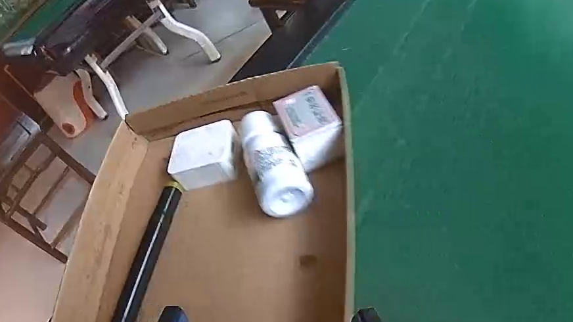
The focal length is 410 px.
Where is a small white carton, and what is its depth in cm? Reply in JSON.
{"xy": [310, 117], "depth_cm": 25.7}
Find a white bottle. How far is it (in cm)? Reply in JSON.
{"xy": [277, 173], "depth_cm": 24.4}
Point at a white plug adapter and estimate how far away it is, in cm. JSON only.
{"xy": [205, 156], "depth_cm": 29.0}
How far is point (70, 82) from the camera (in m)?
2.10
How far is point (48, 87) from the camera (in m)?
2.08
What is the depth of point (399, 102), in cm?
29.0
